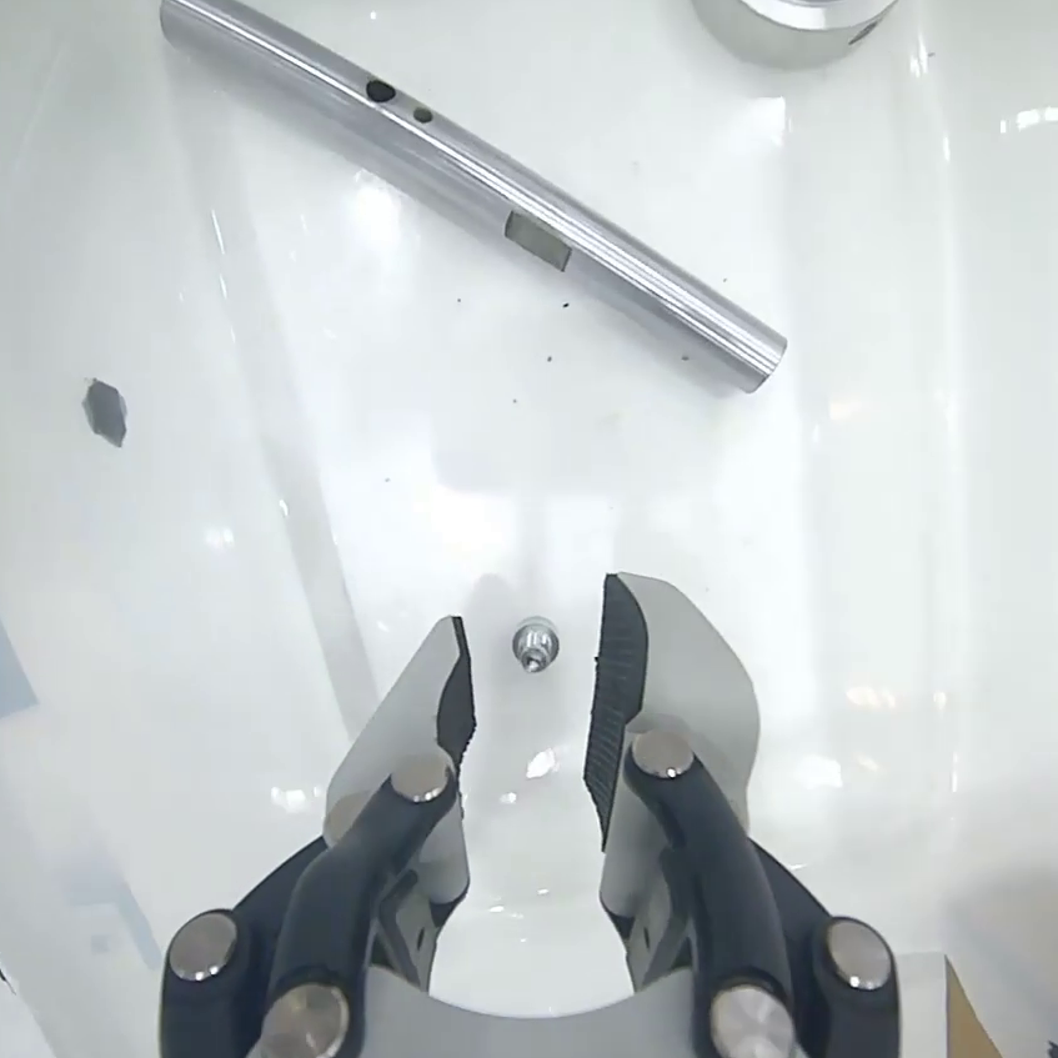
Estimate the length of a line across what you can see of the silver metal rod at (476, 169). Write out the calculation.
Physical span ≈ 1.5 cm
Edges: (454, 206), (491, 146)
Span in pixels = √((491 - 454)² + (206 - 146)²) = 70 px
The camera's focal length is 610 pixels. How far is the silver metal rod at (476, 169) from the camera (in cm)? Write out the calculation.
Depth = focal length · physical span / span in pixels = 610 · 1.5 / 70 = 13.1 cm
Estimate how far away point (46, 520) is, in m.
0.153
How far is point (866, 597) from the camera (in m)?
0.162
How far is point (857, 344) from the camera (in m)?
0.149
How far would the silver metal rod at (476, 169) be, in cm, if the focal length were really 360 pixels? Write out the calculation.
Depth = focal length · physical span / span in pixels = 360 · 1.5 / 70 = 7.7 cm
